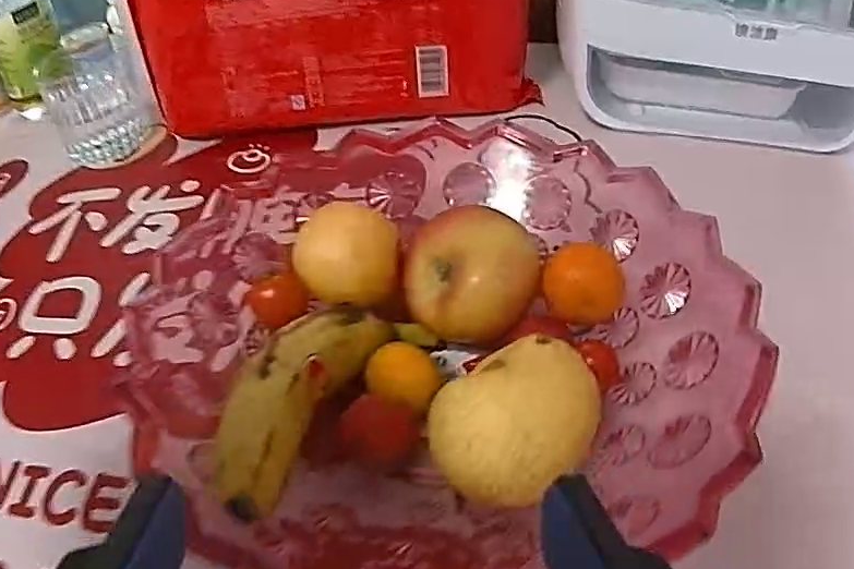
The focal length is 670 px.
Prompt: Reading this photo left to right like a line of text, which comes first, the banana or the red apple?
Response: the banana

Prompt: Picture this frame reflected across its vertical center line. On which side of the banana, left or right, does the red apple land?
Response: left

